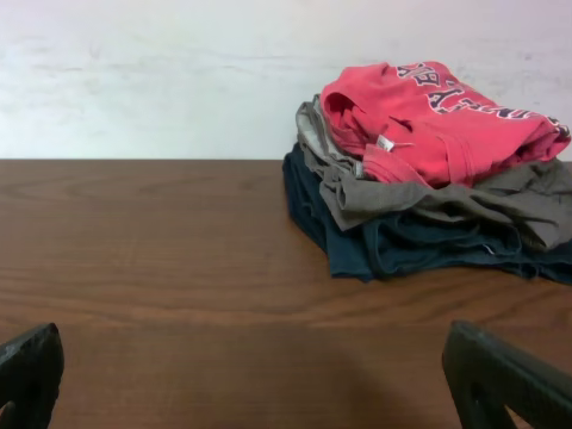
Operator: Would the black garment located at column 400, row 244 remain out ahead of the end effector after it moves 0.15 m forward?
(A) Yes
(B) No
Robot: A
Operator: How far to the side of the end effector does the black garment located at column 400, row 244 lie?
(A) left by 0.138 m
(B) right by 0.138 m
Robot: B
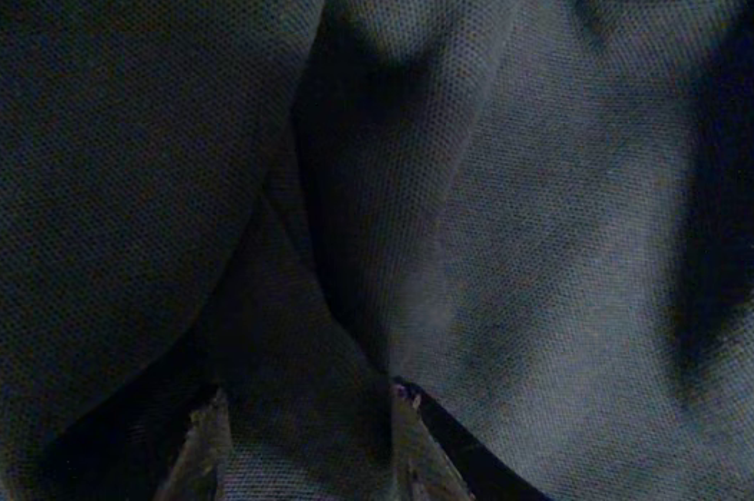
Operator: How far to the side of the end effector does the black garment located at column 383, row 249 lie?
Robot: Right by 0.015 m.
